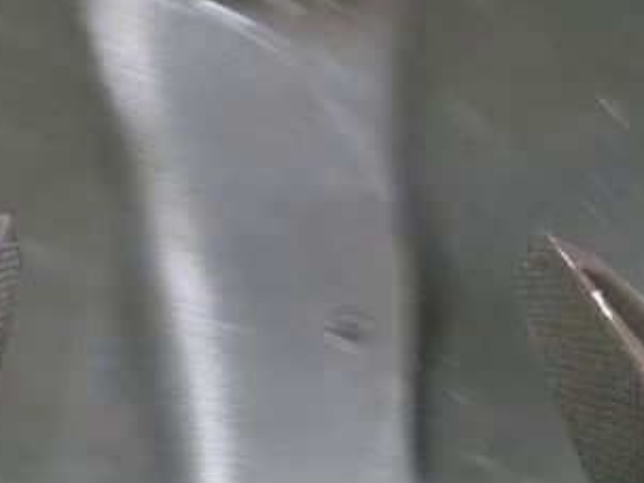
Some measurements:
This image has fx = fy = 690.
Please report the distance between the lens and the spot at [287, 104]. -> 17.0 cm
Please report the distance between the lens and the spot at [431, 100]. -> 17.8 cm
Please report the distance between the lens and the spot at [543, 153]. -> 18.8 cm
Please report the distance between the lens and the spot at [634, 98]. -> 18.7 cm
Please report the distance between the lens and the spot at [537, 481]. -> 23.1 cm
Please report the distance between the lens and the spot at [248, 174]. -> 17.3 cm
